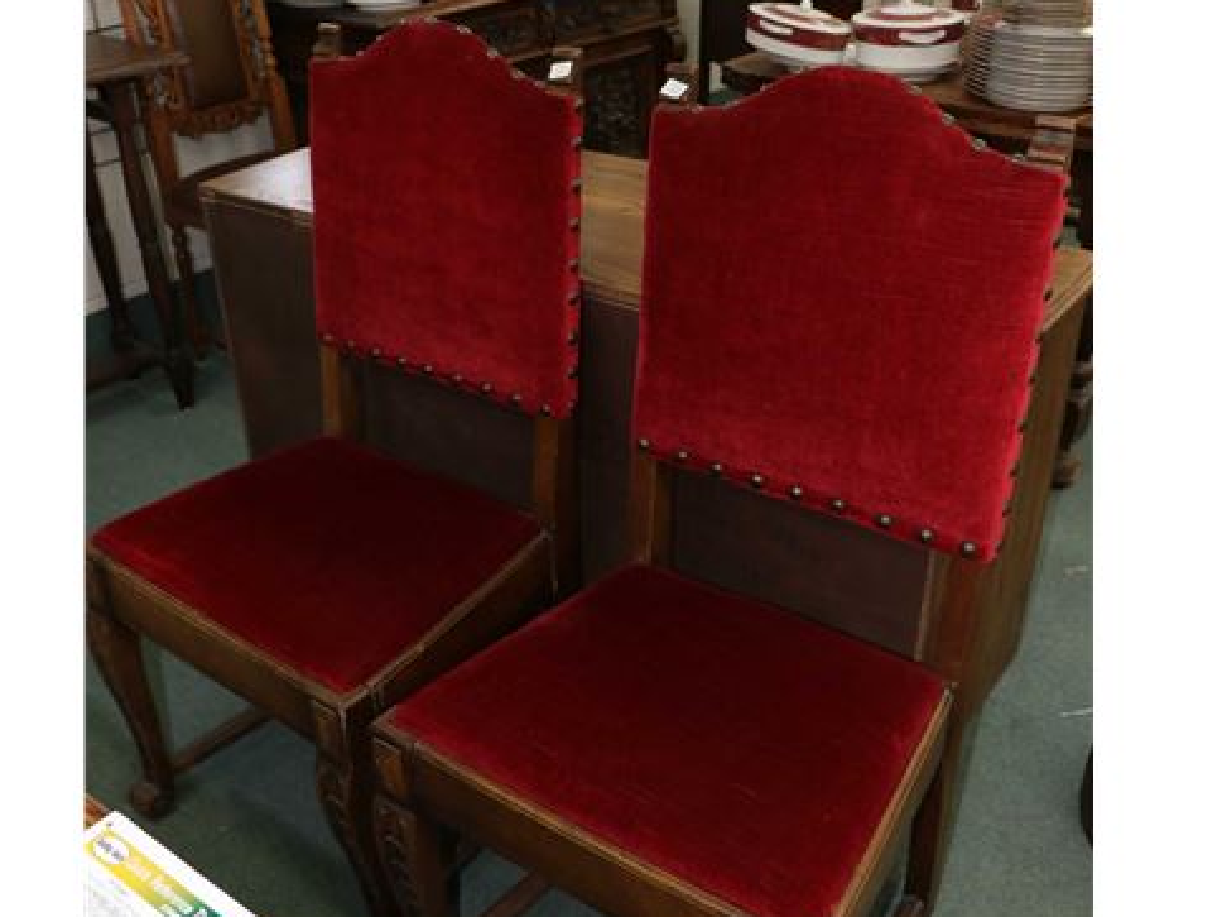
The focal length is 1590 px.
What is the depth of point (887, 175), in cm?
132.0
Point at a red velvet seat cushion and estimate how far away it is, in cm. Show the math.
Position in the image: (695, 733)
Endpoints: (402, 703), (897, 784)
Span in the image = sqrt((897 - 402)**2 + (784 - 703)**2) = 502 px
Physical span ~ 43.2 cm
Depth = focal length * physical span / span in the image = 1590 * 43.2 / 502 = 136.8 cm
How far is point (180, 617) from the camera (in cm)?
158.1
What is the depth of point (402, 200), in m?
1.651
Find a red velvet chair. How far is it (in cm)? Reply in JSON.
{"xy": [738, 695], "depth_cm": 139.3}
